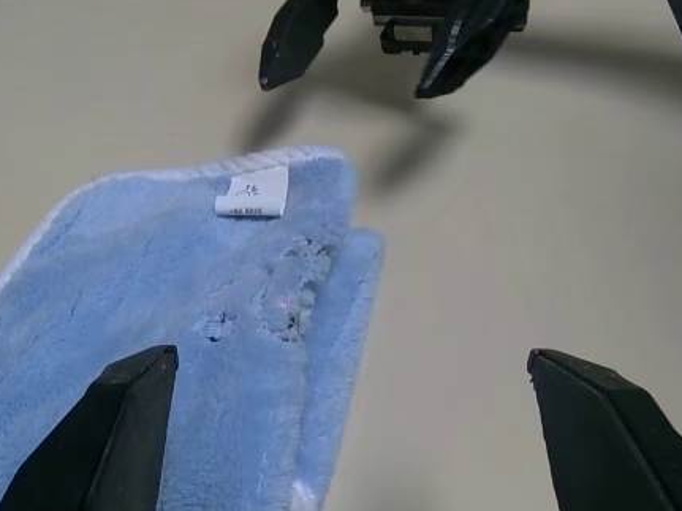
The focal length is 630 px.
[request] Point to a small white label.
[reply] 249,198
[request] The point at 187,208 and the point at 301,507: which is further from the camera?
[reply] the point at 187,208
